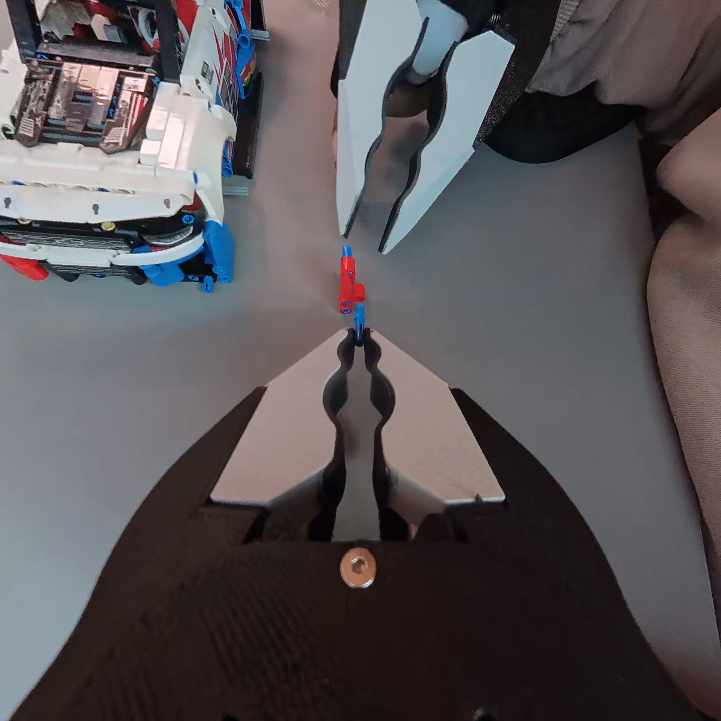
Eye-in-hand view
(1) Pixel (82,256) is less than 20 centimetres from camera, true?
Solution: yes
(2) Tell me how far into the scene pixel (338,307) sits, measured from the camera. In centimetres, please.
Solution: 17.7 centimetres
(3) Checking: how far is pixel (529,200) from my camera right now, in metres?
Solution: 0.227 metres
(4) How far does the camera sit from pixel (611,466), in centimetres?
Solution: 16.6 centimetres
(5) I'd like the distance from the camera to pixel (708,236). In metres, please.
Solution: 0.181 metres
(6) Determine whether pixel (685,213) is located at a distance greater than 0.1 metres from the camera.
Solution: yes
